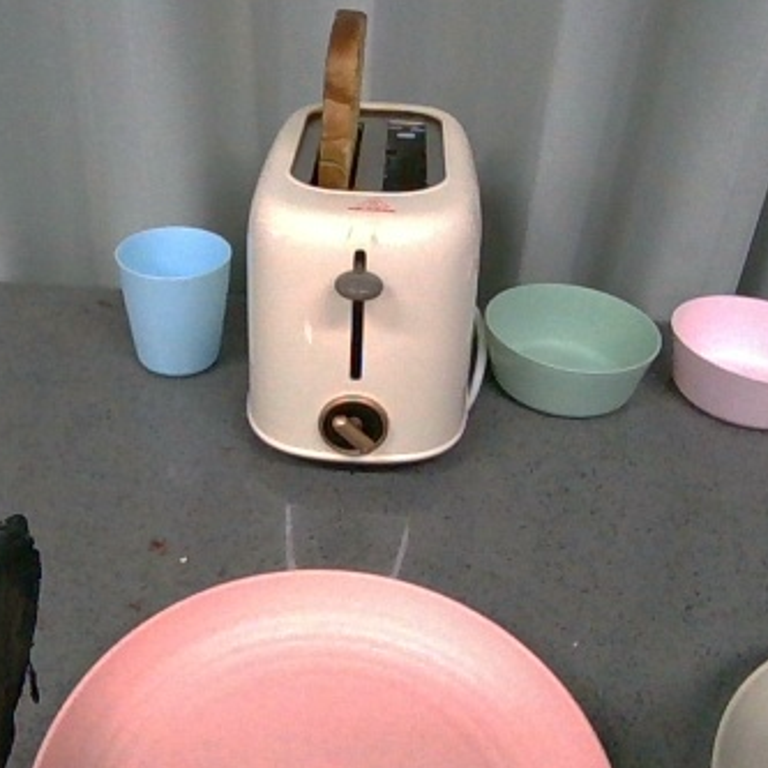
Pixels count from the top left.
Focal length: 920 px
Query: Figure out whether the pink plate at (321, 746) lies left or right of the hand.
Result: Left
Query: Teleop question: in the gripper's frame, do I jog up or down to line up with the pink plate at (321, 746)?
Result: Down
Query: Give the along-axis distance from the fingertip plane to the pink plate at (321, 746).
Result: 0.185 m
